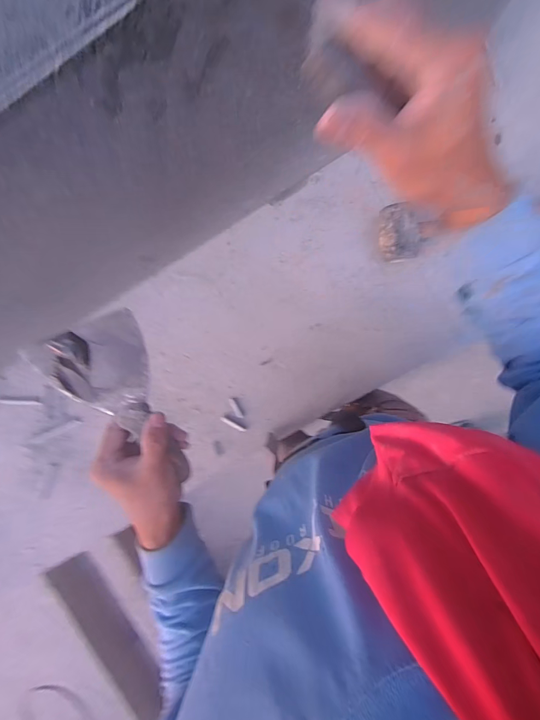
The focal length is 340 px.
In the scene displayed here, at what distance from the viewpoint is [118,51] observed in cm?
24.3

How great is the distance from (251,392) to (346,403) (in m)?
0.196

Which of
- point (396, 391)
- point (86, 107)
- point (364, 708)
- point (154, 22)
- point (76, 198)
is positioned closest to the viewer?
point (364, 708)

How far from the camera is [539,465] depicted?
194 mm

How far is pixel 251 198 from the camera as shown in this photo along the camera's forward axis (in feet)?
1.902

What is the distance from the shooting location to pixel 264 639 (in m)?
0.218

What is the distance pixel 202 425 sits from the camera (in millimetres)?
703

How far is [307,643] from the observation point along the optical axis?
0.196 metres

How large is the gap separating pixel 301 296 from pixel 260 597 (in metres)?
0.512

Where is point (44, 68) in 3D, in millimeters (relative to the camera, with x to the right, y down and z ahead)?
(-153, -198, 228)

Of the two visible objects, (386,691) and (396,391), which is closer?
(386,691)

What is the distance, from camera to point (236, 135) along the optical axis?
1.329 ft

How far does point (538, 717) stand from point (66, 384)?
0.349m

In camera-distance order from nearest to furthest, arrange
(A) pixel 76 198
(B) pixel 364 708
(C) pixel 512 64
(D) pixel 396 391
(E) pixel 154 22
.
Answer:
(B) pixel 364 708 < (E) pixel 154 22 < (A) pixel 76 198 < (C) pixel 512 64 < (D) pixel 396 391

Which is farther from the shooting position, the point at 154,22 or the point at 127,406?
the point at 127,406

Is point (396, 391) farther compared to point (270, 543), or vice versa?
point (396, 391)

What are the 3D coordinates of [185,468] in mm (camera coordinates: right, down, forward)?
(-93, 119, 369)

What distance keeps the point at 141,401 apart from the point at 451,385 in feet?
4.411

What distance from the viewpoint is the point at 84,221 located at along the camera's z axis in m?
0.405

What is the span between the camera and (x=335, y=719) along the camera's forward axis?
156 mm

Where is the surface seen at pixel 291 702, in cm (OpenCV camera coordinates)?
(1.1, 17.8, 17.5)

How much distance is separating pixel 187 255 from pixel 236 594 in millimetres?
569

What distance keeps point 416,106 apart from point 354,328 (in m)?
0.480
